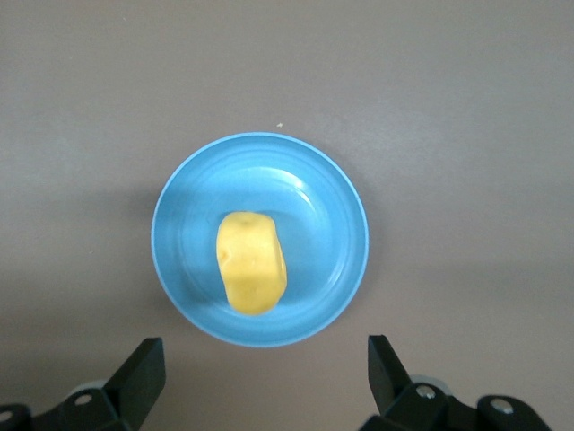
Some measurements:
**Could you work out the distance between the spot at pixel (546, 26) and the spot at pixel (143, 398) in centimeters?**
around 40.2 centimetres

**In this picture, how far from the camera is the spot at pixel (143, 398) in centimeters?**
around 12.8 centimetres

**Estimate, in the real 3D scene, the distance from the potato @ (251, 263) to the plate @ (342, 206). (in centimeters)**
around 9.6 centimetres

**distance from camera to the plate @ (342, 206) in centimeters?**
around 31.5 centimetres

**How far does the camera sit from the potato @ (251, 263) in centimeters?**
around 28.8 centimetres

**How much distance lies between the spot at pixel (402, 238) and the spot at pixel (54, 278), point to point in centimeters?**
around 35.2 centimetres

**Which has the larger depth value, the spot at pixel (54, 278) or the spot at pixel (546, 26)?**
the spot at pixel (54, 278)

